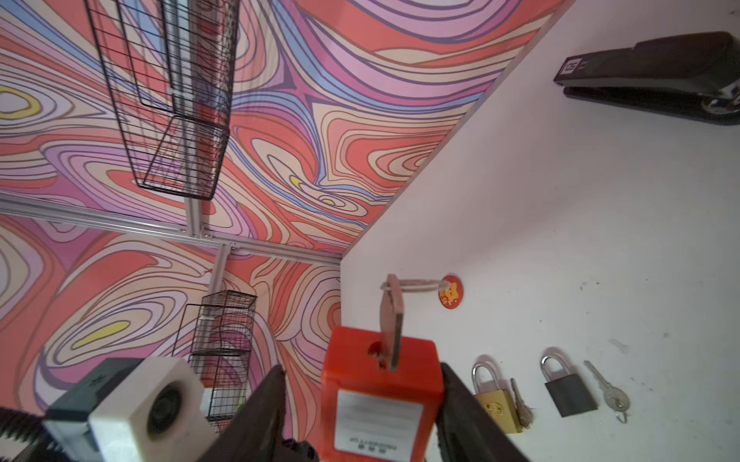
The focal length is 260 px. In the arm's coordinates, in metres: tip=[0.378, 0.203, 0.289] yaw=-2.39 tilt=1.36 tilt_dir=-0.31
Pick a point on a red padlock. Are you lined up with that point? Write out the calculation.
Red padlock: pixel (381, 405)
Going straight down, the gripper lands at: (690, 387)
Error right in the picture ≈ 0.016 m (measured in the arm's xy plane; from this camera angle, the point appears left of the landing spot)
Error up in the picture ≈ -0.008 m
Picture right, in the arm's axes = (cos(yaw), sin(yaw)) = (cos(-2.39), sin(-2.39)) = (-0.731, -0.683)
Picture up, in the arm's axes = (-sin(yaw), cos(yaw)) = (0.683, -0.731)
Move = error right × picture right + error up × picture up = 0.016 × (-0.731, -0.683) + (-0.008) × (0.683, -0.731) = (-0.017, -0.005) m
Target = tip + move = (0.378, 0.203) + (-0.017, -0.005) = (0.361, 0.198) m
Length of the move = √((-0.017)² + (-0.005)²) = 0.018 m
Lined up (within 0.02 m)? 0.018 < 0.02, so yes
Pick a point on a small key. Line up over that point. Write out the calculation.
Small key: pixel (525, 416)
Going straight down, the gripper lands at: (690, 387)
Error right in the picture ≈ -0.137 m
Error up in the picture ≈ -0.022 m
Picture right, in the arm's axes = (cos(yaw), sin(yaw)) = (cos(-2.39), sin(-2.39)) = (-0.731, -0.683)
Picture up, in the arm's axes = (-sin(yaw), cos(yaw)) = (0.683, -0.731)
Move = error right × picture right + error up × picture up = -0.137 × (-0.731, -0.683) + (-0.022) × (0.683, -0.731) = (0.085, 0.110) m
Target = tip + move = (0.378, 0.203) + (0.085, 0.110) = (0.463, 0.313) m
Length of the move = √(0.085² + 0.110²) = 0.139 m
Already lined up (within 0.02 m)? 0.139 ≥ 0.02, so no
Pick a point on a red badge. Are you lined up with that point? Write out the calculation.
Red badge: pixel (451, 297)
Going straight down, the gripper lands at: (690, 387)
Error right in the picture ≈ -0.204 m
Error up in the picture ≈ 0.122 m
Picture right, in the arm's axes = (cos(yaw), sin(yaw)) = (cos(-2.39), sin(-2.39)) = (-0.731, -0.683)
Picture up, in the arm's axes = (-sin(yaw), cos(yaw)) = (0.683, -0.731)
Move = error right × picture right + error up × picture up = -0.204 × (-0.731, -0.683) + 0.122 × (0.683, -0.731) = (0.232, 0.050) m
Target = tip + move = (0.378, 0.203) + (0.232, 0.050) = (0.610, 0.253) m
Length of the move = √(0.232² + 0.050²) = 0.237 m
Lined up (within 0.02 m)? 0.237 ≥ 0.02, so no
